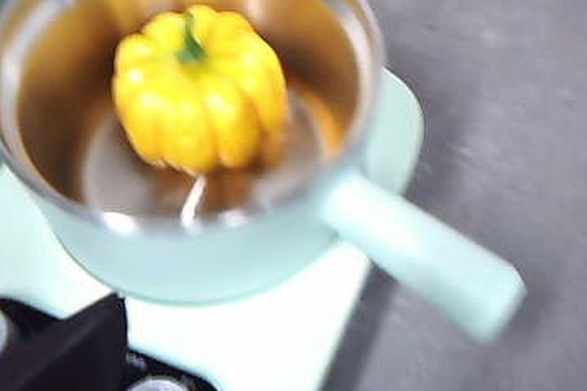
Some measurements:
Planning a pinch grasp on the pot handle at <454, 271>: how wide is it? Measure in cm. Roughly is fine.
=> 3
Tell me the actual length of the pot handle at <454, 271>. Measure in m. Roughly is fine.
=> 0.08
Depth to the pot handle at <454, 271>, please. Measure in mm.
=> 279
